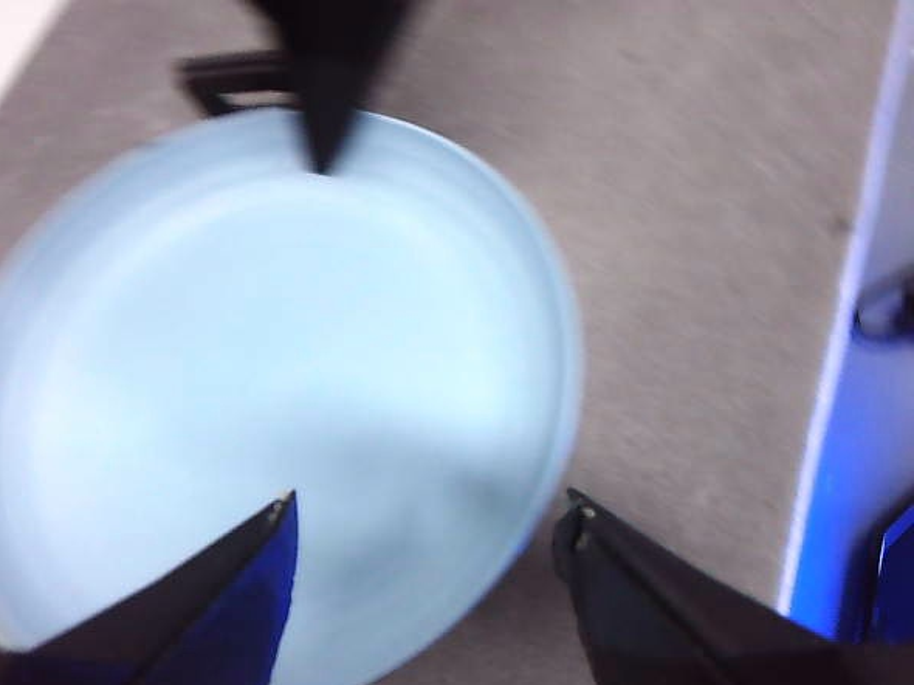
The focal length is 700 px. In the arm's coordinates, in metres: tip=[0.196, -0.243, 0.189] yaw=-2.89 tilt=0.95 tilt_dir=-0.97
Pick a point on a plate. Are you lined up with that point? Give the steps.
Plate: pixel (265, 389)
Spot straight below the gripper: (633, 642)
Offset right in the image ≈ -0.090 m
Offset up in the image ≈ 0.074 m
Image right, in the arm's axes = (cos(yaw), sin(yaw)) = (cos(-2.89), sin(-2.89)) = (-0.969, -0.249)
Image up, in the arm's axes = (-sin(yaw), cos(yaw)) = (0.249, -0.969)
Move = offset right × image right + offset up × image up = -0.090 × (-0.969, -0.249) + 0.074 × (0.249, -0.969) = (0.106, -0.049) m
Goal = tip + move = (0.196, -0.243) + (0.106, -0.049) = (0.302, -0.292) m
Distance to move = √(0.106² + (-0.049)²) = 0.117 m
Lined up (within 0.02 m)? 0.117 ≥ 0.02, so no
